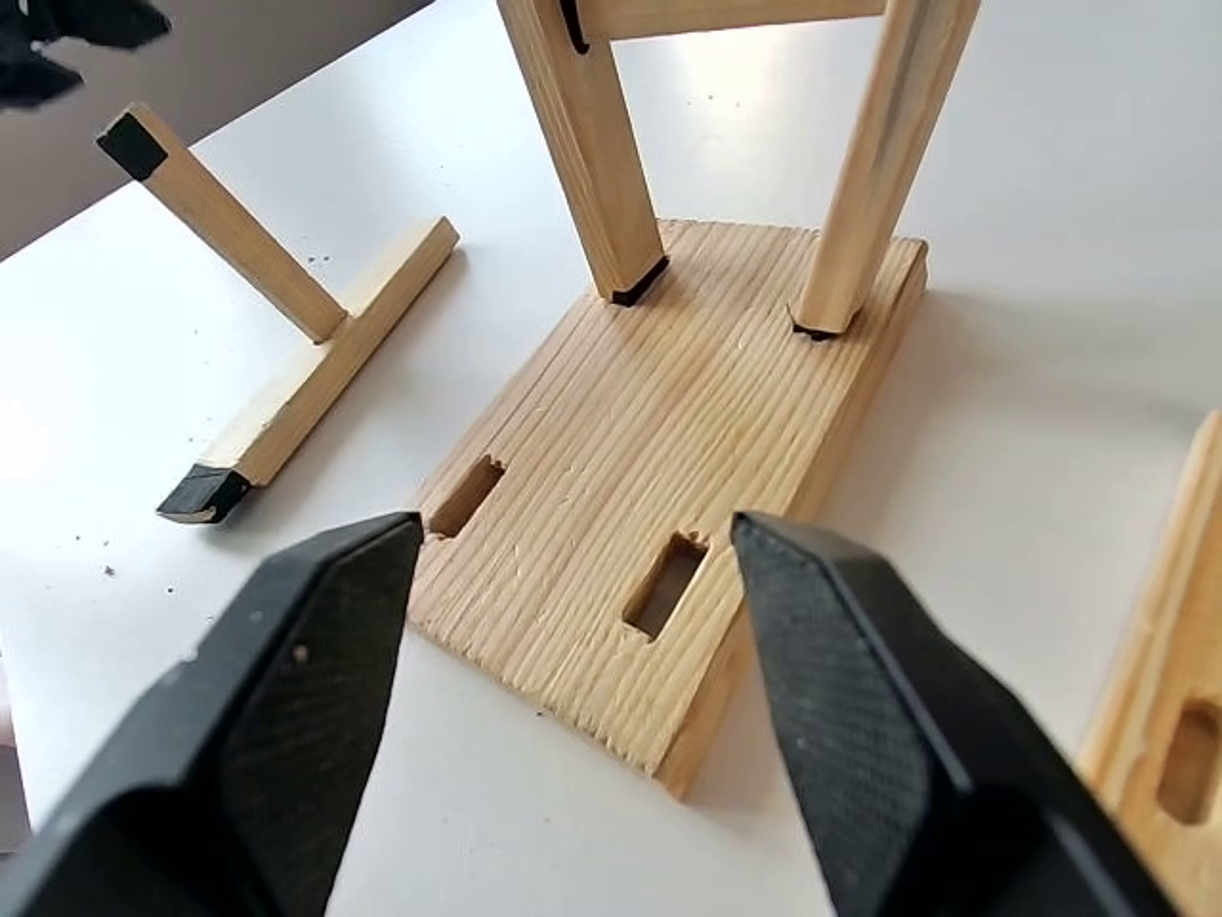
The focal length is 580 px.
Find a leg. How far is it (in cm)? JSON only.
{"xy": [923, 29], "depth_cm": 13.8}
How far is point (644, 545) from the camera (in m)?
0.18
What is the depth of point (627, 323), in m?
0.25
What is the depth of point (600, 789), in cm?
16.7
